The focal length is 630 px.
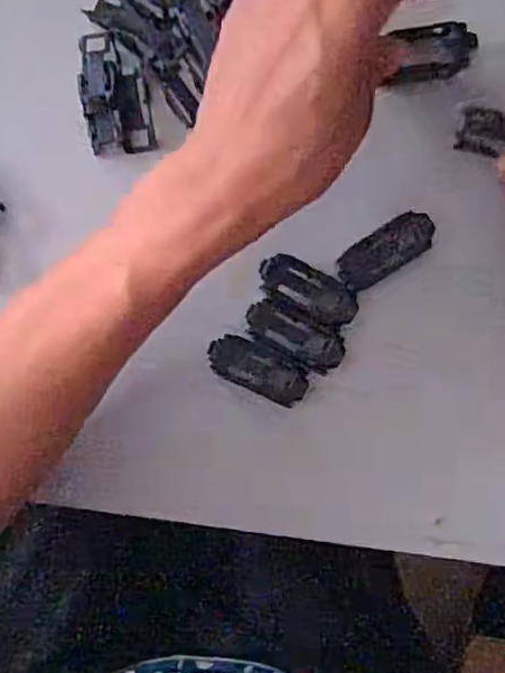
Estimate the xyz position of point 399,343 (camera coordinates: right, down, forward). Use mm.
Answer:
(79, 5, 339)

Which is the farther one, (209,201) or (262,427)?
(262,427)

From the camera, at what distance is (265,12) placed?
0.24 m

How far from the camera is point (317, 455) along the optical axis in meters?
0.34

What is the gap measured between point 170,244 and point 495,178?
174mm

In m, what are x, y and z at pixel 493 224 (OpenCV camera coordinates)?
(0.121, -0.055, 0.324)

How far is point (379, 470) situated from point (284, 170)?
17.4 cm

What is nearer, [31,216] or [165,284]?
[165,284]

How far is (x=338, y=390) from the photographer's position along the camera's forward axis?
340 millimetres

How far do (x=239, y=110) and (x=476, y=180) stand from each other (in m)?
0.14

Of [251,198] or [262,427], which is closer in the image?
[251,198]

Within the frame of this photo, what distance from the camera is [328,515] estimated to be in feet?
1.10

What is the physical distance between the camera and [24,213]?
0.32m

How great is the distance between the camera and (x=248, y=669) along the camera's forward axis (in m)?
0.39

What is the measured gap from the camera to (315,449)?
1.108 feet

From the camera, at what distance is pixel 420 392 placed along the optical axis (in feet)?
1.10

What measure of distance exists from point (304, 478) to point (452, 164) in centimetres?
17.8

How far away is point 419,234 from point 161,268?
0.14m

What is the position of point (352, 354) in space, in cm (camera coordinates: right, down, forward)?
(5.4, 1.1, 34.0)

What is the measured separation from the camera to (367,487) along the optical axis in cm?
33.5

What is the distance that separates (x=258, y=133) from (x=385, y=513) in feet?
0.68
